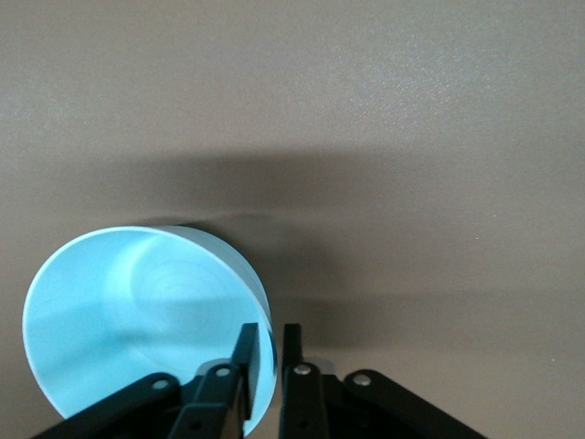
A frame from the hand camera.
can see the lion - Nope.
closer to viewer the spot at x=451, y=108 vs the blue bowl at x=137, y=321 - The spot at x=451, y=108.
